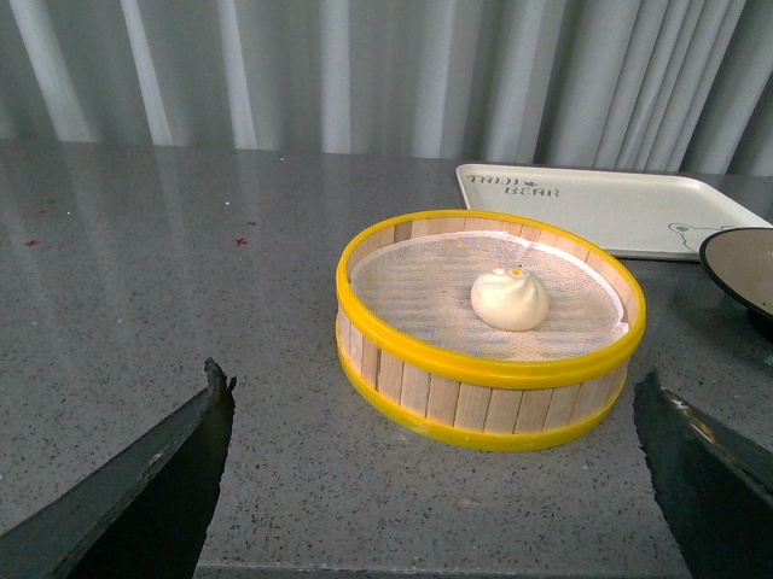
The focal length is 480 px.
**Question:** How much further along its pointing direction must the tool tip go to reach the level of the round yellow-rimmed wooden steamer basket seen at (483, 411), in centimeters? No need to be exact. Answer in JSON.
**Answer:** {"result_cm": 13}

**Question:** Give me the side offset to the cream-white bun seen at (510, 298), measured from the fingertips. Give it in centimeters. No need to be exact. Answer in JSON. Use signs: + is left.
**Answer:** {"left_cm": -8}

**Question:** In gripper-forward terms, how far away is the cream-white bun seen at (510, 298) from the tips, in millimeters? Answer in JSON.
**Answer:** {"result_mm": 219}

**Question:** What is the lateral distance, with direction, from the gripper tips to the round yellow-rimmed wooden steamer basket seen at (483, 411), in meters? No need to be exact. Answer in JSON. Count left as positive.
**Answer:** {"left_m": -0.05}

